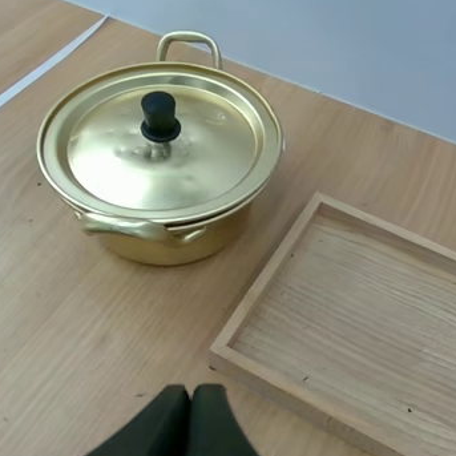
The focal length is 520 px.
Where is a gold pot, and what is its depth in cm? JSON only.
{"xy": [161, 149], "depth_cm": 35.1}
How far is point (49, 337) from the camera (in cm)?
35.0
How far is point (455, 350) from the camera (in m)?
0.350
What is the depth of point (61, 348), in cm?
34.5
